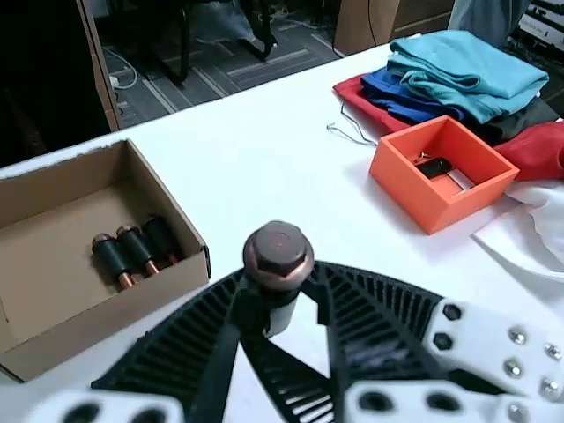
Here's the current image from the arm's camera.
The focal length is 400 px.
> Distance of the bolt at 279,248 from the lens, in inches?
5.0 inches
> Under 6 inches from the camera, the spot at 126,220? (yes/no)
no
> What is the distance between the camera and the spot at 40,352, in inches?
10.6 inches
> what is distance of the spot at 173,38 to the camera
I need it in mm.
1832 millimetres
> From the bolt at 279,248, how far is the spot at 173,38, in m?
1.949 metres
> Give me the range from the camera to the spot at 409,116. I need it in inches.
18.3 inches
